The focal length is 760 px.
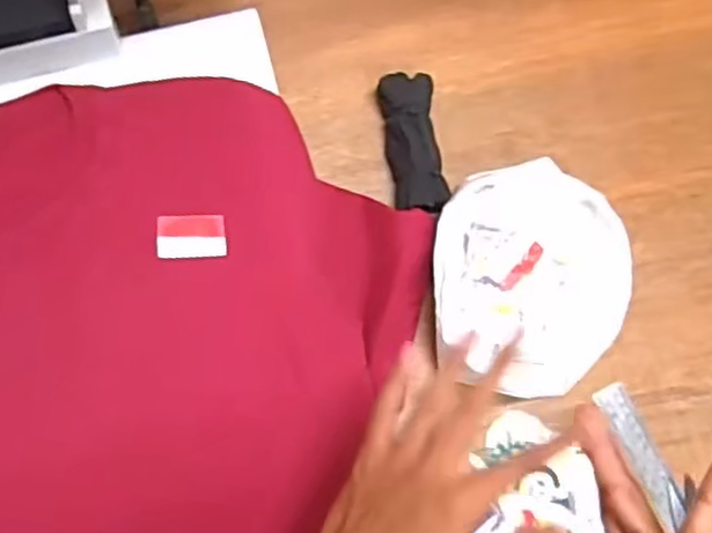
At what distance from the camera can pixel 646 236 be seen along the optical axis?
28.96 inches

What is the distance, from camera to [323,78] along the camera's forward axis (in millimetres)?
743

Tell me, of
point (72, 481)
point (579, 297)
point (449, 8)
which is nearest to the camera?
point (72, 481)

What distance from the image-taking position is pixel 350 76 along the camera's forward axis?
74.6 cm

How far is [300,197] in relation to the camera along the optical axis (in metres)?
0.625

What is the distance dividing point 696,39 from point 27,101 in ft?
1.976

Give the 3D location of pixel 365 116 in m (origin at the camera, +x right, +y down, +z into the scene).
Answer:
(0.005, -0.139, 0.736)

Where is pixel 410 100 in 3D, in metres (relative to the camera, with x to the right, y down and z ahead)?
(0.045, -0.148, 0.714)

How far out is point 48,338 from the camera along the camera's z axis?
57.2 centimetres

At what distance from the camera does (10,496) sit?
555 mm

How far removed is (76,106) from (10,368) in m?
0.211

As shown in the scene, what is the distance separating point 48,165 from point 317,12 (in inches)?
12.57

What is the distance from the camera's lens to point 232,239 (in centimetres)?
58.1

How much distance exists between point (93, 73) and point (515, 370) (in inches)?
17.19

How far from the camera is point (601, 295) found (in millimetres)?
688

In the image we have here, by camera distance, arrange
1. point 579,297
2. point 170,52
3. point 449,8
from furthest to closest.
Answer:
point 449,8 > point 579,297 > point 170,52

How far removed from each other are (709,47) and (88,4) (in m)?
0.558

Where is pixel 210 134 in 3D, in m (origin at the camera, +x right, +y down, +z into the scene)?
(-0.116, -0.103, 0.598)

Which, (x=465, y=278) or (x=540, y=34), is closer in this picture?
(x=465, y=278)

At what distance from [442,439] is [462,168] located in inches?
13.20

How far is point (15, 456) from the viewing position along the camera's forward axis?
561 mm

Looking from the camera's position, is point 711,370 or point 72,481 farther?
point 711,370

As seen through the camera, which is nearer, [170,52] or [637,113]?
[170,52]
